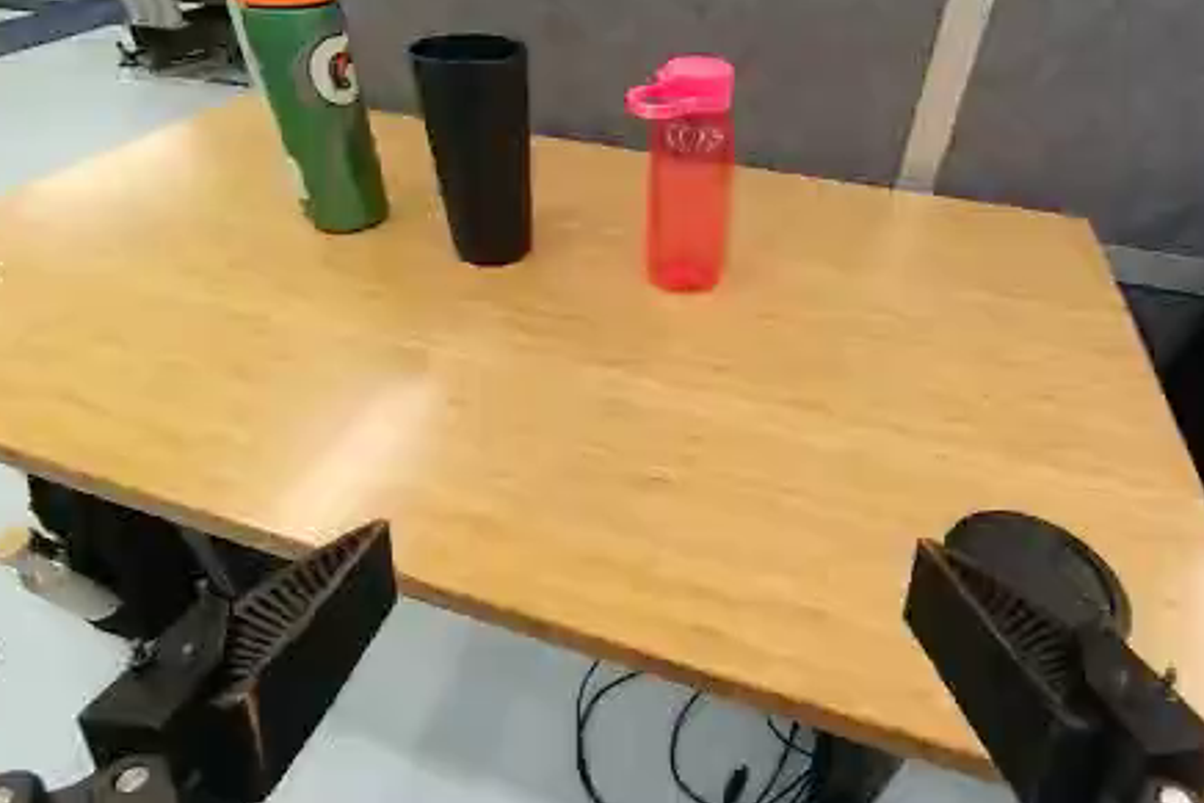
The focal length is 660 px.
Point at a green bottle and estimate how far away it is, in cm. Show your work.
Pixel: (313, 106)
Edge pixels: (269, 103), (356, 75)
Apparent size = sqrt((356 - 269)**2 + (103 - 75)**2) = 91 px
Actual size ~ 7.4 cm
Distance = focal length * actual size / apparent size = 660 * 7.4 / 91 = 53.7 cm
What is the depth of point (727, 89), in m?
0.470
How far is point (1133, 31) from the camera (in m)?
0.616
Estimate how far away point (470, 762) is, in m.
0.912
